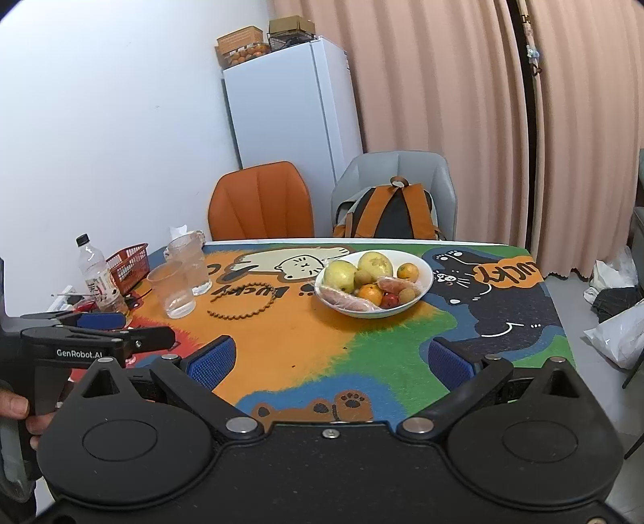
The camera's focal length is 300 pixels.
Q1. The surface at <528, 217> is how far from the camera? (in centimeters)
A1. 150.0

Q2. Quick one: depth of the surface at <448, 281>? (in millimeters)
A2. 532

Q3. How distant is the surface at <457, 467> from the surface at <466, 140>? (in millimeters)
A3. 1724

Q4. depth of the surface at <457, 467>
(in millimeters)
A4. 42

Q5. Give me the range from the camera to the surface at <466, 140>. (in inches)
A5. 56.3

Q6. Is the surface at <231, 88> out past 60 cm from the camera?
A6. Yes

